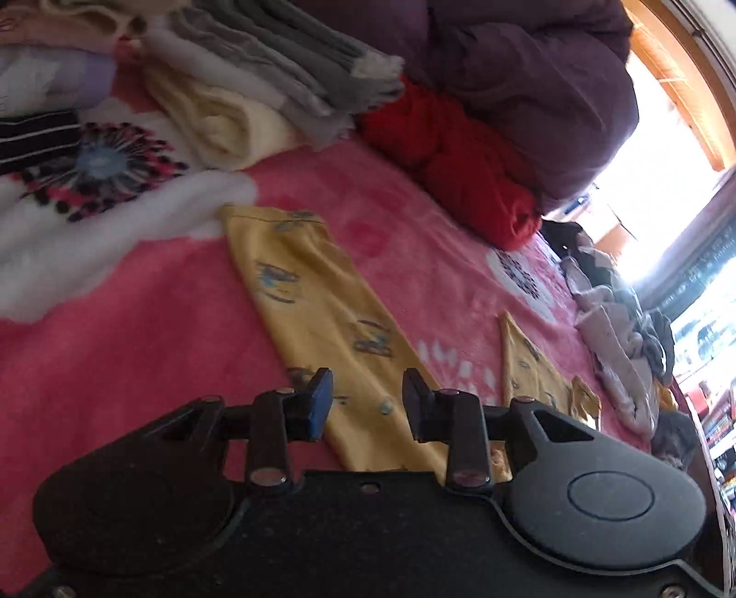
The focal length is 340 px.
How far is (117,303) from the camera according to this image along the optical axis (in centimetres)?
12.5

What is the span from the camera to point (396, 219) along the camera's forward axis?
1.134ft

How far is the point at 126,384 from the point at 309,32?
0.291 m

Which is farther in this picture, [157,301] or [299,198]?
[299,198]

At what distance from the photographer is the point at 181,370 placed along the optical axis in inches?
5.16

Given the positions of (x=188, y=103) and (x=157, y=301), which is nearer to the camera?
(x=157, y=301)

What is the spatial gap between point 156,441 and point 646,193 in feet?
12.494

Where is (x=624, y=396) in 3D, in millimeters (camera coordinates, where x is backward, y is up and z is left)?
(-455, -173, -442)

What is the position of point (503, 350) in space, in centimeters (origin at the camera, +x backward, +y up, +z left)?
(-32.0, -5.3, -13.3)

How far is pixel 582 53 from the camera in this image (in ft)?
1.250

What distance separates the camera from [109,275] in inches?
5.01

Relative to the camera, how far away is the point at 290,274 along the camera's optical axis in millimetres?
210

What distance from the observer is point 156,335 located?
0.132 m

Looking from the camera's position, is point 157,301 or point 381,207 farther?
point 381,207

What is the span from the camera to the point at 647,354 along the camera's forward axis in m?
0.572

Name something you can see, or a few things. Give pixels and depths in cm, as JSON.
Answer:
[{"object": "red garment", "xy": [460, 152], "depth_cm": 45.5}, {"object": "purple duvet", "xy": [506, 69], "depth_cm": 41.1}]

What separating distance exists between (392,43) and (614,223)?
3498mm

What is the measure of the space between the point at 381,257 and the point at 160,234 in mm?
178
